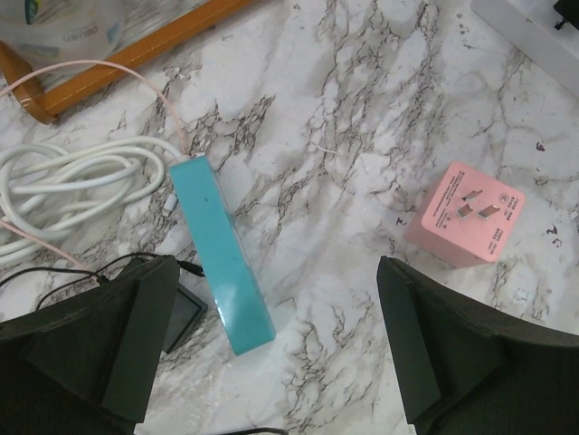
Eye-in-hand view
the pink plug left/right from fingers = 5.2 inches to the right.
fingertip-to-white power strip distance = 13.8 inches.
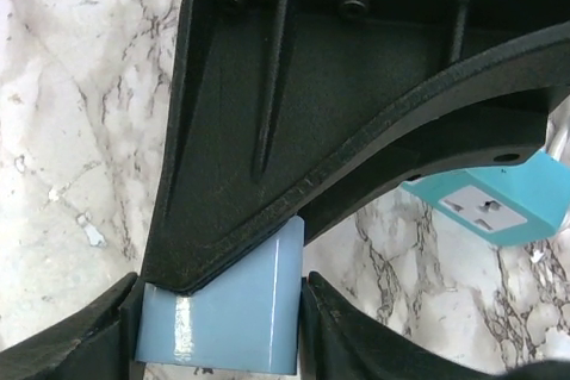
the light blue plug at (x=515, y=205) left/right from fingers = 5.3 inches to the right.
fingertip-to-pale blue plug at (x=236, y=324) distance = 1.3 inches.
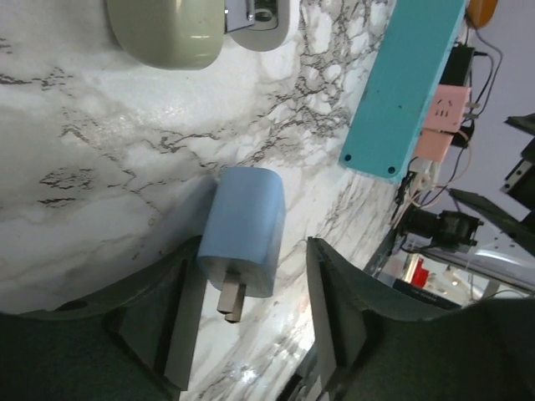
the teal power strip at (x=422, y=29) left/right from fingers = 5.0 inches to the right.
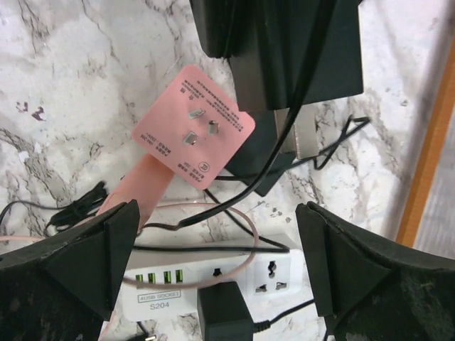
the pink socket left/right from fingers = 0.6 inches to the left.
